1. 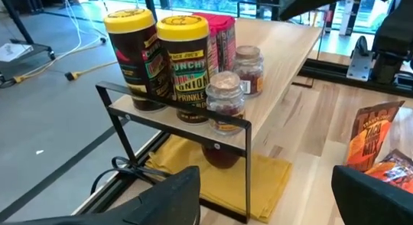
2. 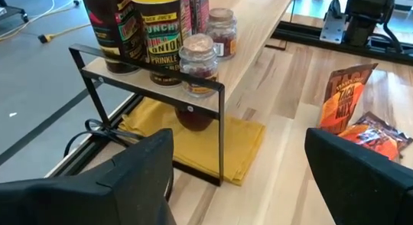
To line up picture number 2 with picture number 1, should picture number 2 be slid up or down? down
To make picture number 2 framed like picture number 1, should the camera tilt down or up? up
